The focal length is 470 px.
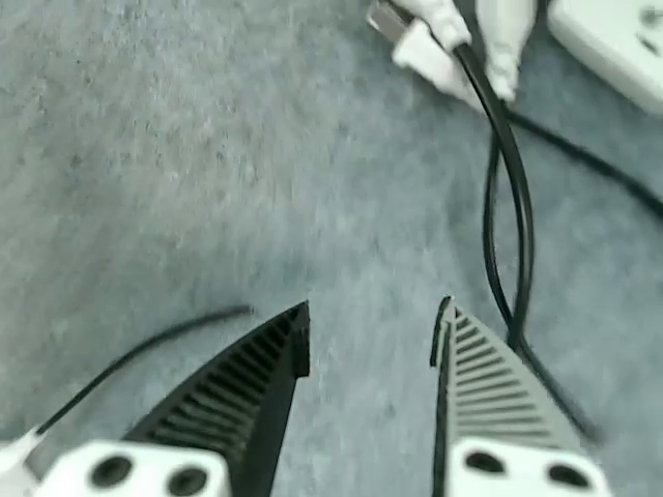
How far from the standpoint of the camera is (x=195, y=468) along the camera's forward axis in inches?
2.85

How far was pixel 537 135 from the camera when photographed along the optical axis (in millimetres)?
163

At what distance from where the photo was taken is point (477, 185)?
17.0 cm

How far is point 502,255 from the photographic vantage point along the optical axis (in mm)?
171

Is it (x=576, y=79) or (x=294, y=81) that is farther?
(x=294, y=81)

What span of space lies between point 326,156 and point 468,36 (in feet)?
0.212

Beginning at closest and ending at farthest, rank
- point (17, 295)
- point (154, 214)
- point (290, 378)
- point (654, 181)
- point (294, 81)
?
point (290, 378) < point (654, 181) < point (294, 81) < point (154, 214) < point (17, 295)

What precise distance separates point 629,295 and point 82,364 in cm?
23.6

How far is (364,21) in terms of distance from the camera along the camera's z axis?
0.174m

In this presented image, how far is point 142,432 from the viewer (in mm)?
82

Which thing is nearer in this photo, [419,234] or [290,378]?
[290,378]

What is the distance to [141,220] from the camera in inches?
8.22

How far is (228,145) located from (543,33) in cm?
12.3

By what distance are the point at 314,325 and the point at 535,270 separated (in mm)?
87

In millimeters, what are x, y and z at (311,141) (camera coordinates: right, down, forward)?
(-8, -42, 184)

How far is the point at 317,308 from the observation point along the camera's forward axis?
192 millimetres

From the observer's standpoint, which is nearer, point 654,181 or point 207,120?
point 654,181

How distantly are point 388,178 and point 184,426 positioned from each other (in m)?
0.120

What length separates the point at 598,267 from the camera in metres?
0.163

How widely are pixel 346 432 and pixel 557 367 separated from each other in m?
0.087

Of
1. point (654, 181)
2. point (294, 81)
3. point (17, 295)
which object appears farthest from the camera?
point (17, 295)

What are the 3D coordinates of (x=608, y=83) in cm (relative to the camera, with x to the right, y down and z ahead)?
(9.2, -5.5, 15.5)

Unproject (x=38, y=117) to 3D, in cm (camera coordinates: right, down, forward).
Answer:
(-13.5, -6.1, 21.7)
